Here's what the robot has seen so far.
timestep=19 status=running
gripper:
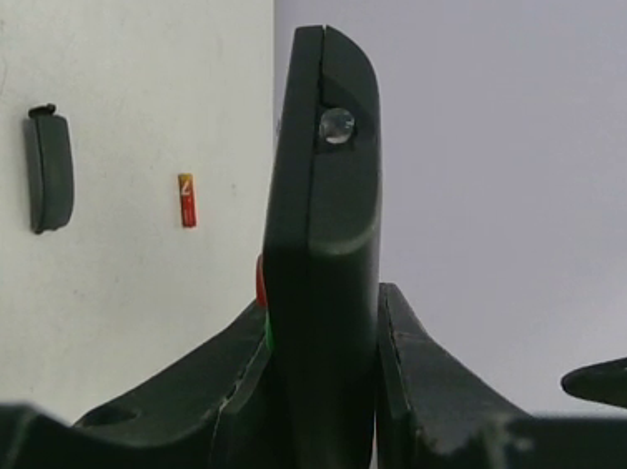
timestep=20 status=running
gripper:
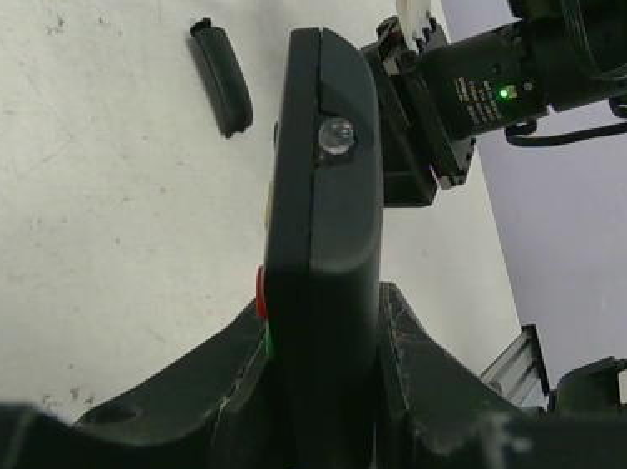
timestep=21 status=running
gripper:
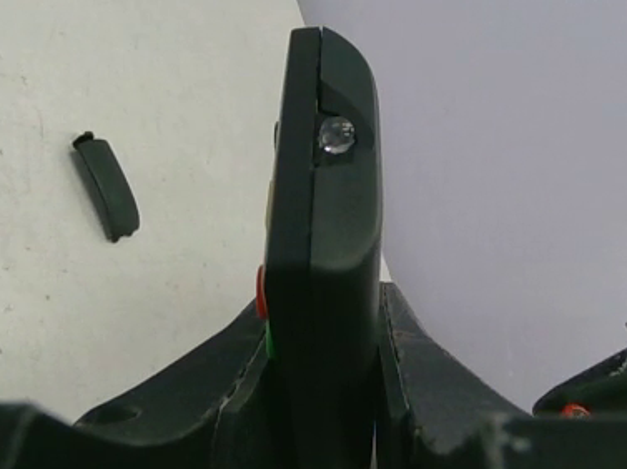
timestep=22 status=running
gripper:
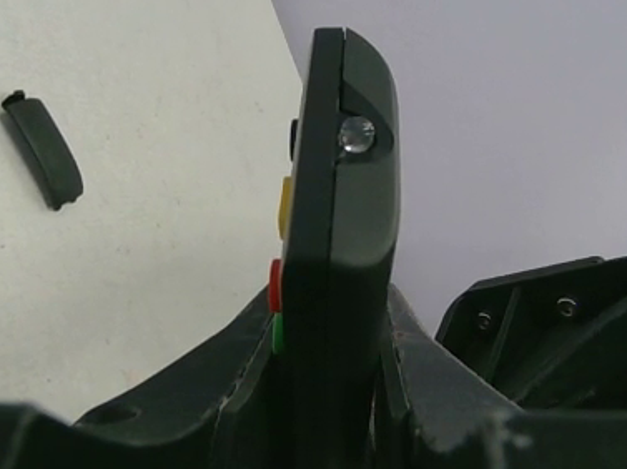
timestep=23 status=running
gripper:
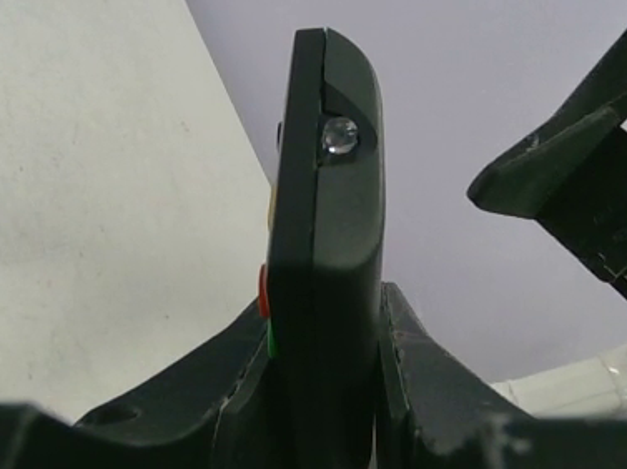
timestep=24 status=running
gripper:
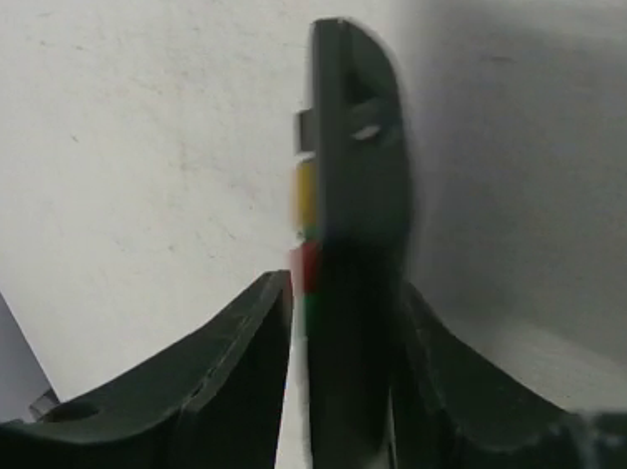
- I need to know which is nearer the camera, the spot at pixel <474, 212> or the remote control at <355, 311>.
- The remote control at <355, 311>
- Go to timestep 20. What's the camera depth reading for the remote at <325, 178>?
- 3.1 inches
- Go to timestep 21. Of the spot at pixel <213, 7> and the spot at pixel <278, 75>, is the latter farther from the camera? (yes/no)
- Yes
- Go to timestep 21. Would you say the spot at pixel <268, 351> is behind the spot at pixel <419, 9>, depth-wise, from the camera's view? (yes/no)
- No
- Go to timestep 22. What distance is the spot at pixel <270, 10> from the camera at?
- 32.6 inches
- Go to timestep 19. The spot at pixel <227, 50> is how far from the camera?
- 26.3 inches
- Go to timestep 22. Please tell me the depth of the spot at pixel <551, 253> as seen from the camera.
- 31.4 inches
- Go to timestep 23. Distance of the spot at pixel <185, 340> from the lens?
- 19.9 inches
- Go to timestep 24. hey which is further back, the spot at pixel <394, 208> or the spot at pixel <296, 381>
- The spot at pixel <296, 381>
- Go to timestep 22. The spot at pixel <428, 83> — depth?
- 32.7 inches
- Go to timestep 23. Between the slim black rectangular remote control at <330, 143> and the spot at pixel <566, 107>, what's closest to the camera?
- The slim black rectangular remote control at <330, 143>
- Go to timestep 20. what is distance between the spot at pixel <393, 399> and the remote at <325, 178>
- 1.1 inches
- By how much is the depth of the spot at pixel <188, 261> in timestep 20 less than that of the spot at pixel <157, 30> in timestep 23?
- 16.1 inches
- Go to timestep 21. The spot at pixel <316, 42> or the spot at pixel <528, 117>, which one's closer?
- The spot at pixel <316, 42>
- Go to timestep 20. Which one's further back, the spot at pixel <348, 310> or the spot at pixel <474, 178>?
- The spot at pixel <474, 178>
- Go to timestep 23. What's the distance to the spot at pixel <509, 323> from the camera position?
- 32.5 inches
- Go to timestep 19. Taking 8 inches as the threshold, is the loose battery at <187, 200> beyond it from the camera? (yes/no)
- Yes
